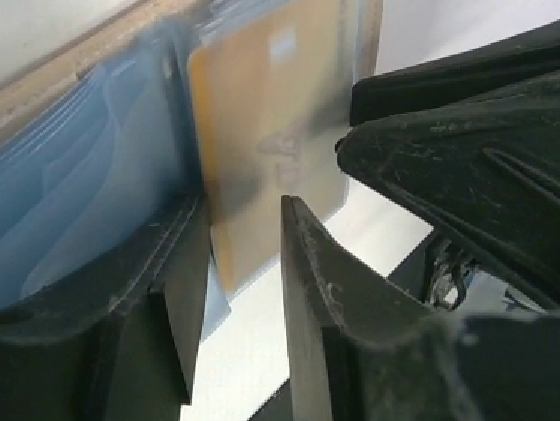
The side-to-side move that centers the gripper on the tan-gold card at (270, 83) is 1.0cm right.
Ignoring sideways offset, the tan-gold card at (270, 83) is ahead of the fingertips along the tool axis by 2.2cm.
